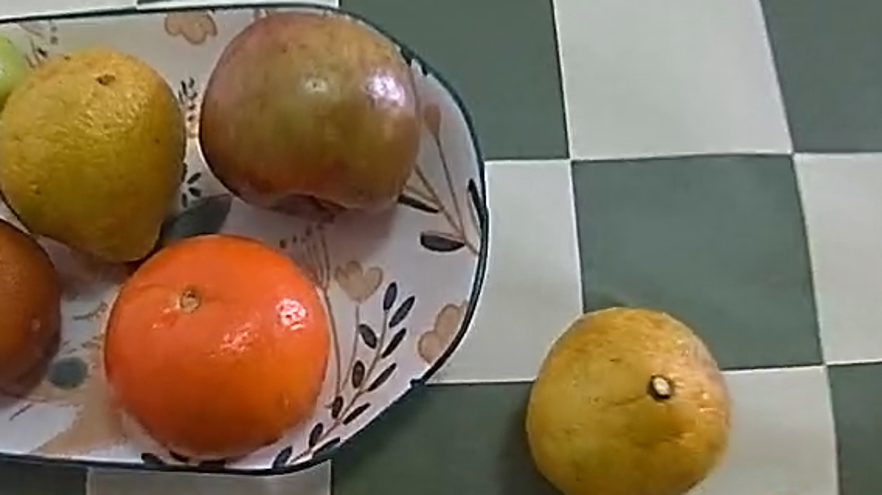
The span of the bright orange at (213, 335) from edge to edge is 6.0 centimetres.
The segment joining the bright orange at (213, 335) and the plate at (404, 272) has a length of 7.3 centimetres.
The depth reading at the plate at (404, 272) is 29.6 centimetres.
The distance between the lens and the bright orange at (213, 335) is 24.7 centimetres.
